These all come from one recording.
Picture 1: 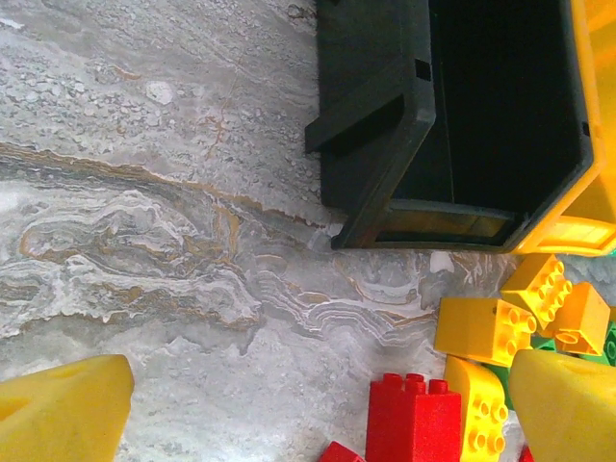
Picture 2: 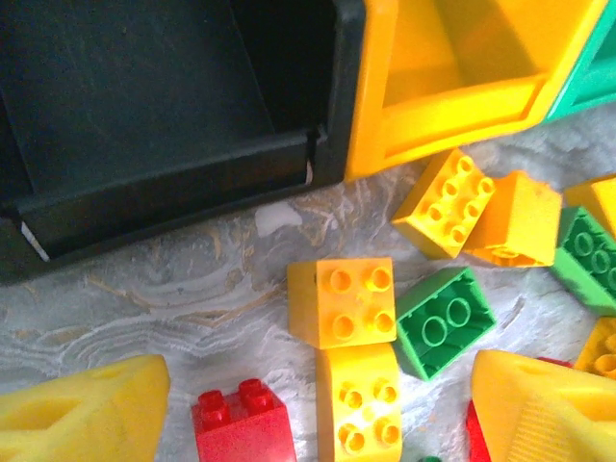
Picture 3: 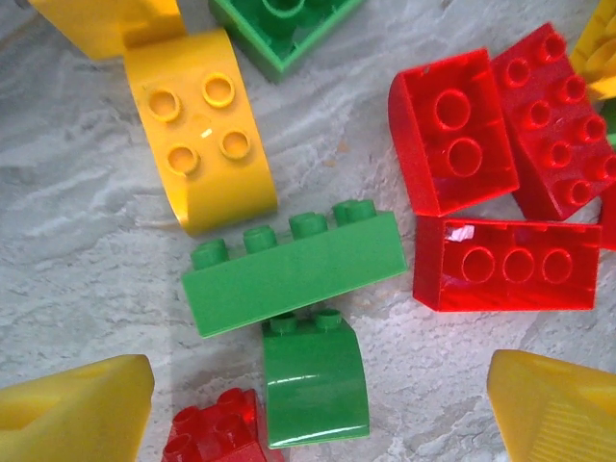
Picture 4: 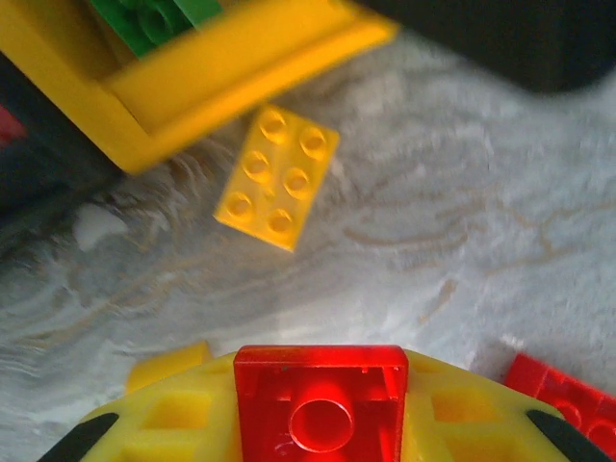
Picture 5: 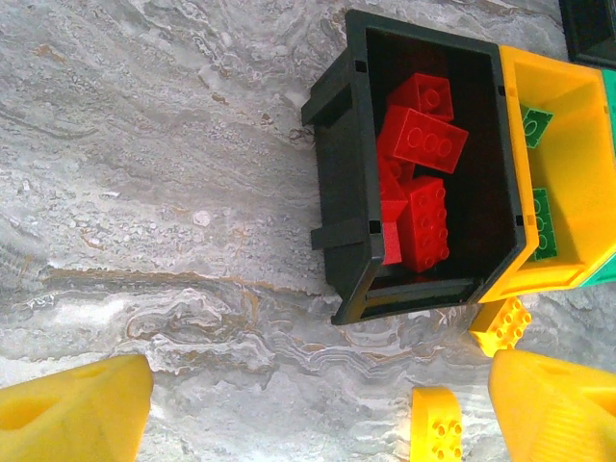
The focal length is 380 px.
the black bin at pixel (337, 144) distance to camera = 24.2cm
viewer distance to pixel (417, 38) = 22.8cm
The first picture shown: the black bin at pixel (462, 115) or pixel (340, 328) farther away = the black bin at pixel (462, 115)
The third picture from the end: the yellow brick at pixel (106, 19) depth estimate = 10.0cm
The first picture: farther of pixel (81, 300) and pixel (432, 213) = pixel (432, 213)
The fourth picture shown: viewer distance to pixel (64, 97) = 10.6cm
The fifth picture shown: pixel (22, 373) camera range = 19.4cm
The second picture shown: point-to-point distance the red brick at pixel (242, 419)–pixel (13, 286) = 9.5cm
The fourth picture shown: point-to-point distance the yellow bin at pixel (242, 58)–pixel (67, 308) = 12.6cm
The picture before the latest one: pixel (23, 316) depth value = 15.8cm
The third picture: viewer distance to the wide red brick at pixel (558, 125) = 13.2cm
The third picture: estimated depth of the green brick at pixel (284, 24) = 11.3cm
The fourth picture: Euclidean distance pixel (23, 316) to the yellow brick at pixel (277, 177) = 12.4cm
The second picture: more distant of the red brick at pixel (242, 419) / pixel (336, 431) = pixel (336, 431)
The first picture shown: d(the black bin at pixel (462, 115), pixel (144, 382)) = 22.9cm
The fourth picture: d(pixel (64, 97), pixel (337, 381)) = 10.6cm
